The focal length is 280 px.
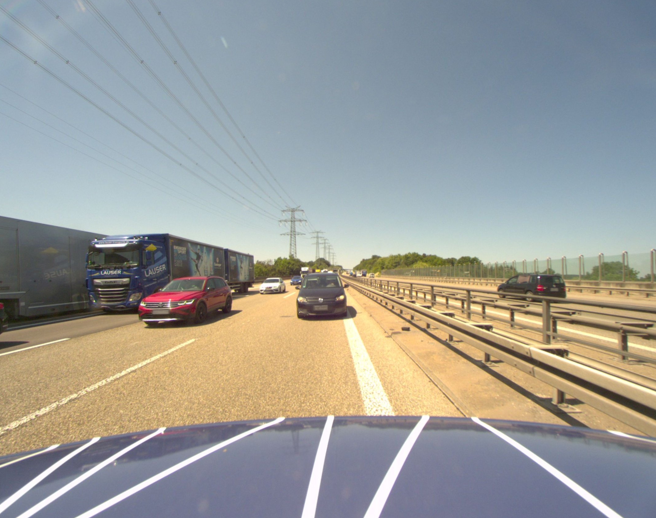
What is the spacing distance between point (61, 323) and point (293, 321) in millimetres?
9572

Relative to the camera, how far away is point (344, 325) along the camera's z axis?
8.85 metres

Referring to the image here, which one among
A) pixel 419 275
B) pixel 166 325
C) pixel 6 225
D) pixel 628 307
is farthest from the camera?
pixel 419 275

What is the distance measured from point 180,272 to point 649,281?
32.9 m

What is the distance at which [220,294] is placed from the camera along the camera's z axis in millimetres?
11320

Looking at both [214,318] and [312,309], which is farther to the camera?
[214,318]

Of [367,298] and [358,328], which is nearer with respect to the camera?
[358,328]

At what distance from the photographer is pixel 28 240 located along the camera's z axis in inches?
450

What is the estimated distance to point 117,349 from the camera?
22.0ft

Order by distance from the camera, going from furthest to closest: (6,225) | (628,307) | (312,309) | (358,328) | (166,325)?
(628,307) > (6,225) > (166,325) > (312,309) > (358,328)

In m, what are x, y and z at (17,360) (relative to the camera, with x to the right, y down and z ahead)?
(-6.74, 2.21, 6.04)

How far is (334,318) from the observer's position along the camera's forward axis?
29.4ft

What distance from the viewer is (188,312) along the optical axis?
8815mm

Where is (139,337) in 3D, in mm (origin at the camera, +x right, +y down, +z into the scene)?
(-5451, 2281, 8040)

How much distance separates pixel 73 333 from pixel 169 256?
6493 millimetres

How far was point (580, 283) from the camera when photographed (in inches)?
509

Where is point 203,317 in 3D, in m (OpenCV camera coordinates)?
(-4.29, 2.03, 9.57)

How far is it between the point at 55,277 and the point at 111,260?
2.09m

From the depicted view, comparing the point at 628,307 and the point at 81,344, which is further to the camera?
the point at 628,307

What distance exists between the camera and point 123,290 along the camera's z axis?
1243cm

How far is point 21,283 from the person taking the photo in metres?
11.0

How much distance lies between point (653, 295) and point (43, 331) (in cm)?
3549

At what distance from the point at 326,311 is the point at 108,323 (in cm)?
863
